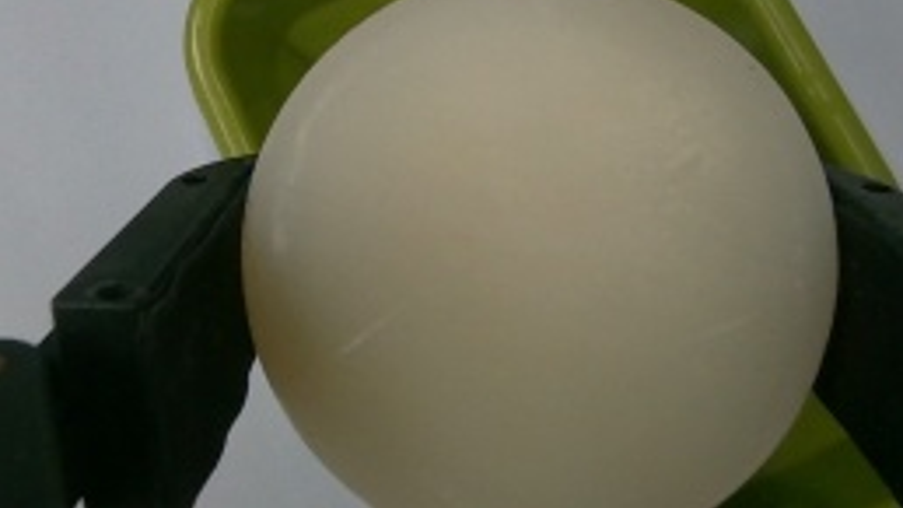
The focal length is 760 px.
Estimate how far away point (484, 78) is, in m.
0.078
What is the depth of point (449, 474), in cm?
7.9
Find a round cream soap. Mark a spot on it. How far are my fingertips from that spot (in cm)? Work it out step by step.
Where the fingertips would meet: at (506, 205), depth ≈ 11.2 cm
Round cream soap: at (537, 236), depth ≈ 7.6 cm
Ahead = object depth - fingertip depth = 7.6 - 11.2 = -3.6 cm
Right of the fingertips ≈ 0.0 cm
Down from the fingertips ≈ 0.0 cm
Total distance = √(ahead² + right² + down²) = √((-3.6)² + 0.0² + 0.0²) = 3.6 cm
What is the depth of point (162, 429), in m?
0.067
